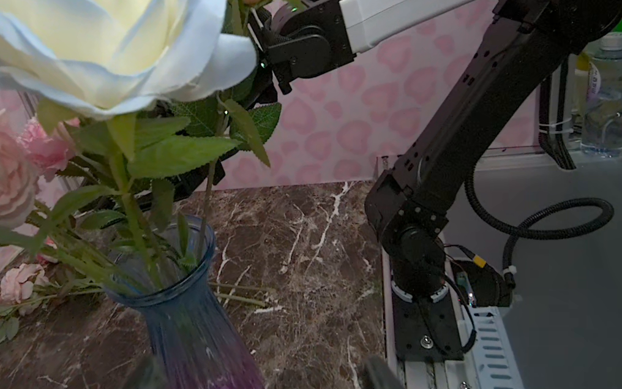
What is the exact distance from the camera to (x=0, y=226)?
0.675ft

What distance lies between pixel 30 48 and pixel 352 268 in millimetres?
558

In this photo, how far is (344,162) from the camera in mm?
859

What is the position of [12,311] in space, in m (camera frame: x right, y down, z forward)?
(-0.467, 0.170, 0.611)

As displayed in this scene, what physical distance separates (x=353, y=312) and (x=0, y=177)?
1.458ft

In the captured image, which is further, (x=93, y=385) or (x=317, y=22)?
(x=93, y=385)

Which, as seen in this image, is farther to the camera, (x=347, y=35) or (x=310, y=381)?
(x=310, y=381)

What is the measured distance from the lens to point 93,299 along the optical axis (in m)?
0.643

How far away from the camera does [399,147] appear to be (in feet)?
2.723

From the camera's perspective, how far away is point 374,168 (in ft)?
2.769

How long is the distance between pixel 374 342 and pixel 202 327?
0.757 ft

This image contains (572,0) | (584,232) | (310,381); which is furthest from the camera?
(584,232)

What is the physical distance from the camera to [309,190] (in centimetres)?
79.2

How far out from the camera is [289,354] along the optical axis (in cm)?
52.3

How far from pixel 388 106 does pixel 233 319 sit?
456mm

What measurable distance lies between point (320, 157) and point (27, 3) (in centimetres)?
77.0

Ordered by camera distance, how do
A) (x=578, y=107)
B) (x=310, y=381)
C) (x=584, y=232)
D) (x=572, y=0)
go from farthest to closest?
1. (x=578, y=107)
2. (x=584, y=232)
3. (x=310, y=381)
4. (x=572, y=0)

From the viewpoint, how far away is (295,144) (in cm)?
84.7

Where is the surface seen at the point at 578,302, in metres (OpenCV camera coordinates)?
(0.299, 0.110, 0.527)

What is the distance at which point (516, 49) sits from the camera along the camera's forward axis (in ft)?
1.265

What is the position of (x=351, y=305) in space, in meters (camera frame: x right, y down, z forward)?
(0.048, 0.133, 0.569)

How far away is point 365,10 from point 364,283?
14.00 inches

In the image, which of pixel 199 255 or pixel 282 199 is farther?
pixel 282 199
